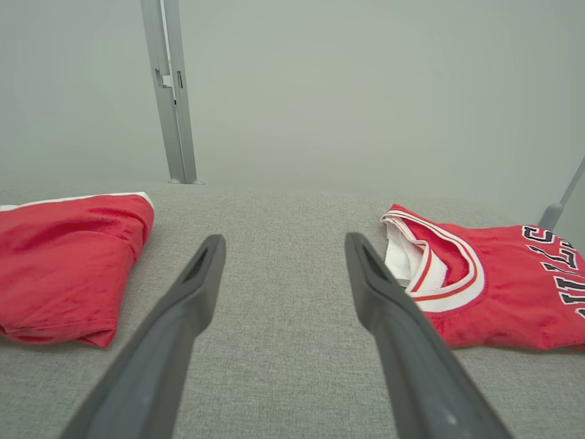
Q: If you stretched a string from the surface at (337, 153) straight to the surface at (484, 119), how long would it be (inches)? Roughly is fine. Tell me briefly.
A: The surface at (337, 153) and the surface at (484, 119) are 13 inches apart.
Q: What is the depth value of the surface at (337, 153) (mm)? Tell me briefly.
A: Relative to the camera, the surface at (337, 153) sits at a depth of 743 millimetres.
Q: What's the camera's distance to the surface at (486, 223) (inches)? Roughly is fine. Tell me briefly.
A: Seen from the camera, the surface at (486, 223) lies at a depth of 17 inches.
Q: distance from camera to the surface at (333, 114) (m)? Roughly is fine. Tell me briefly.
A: The camera sees the surface at (333, 114) at a depth of 0.70 metres.
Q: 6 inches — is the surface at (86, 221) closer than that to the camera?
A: No
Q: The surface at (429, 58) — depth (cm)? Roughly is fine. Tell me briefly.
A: Seen from the camera, the surface at (429, 58) lies at a depth of 64 centimetres.
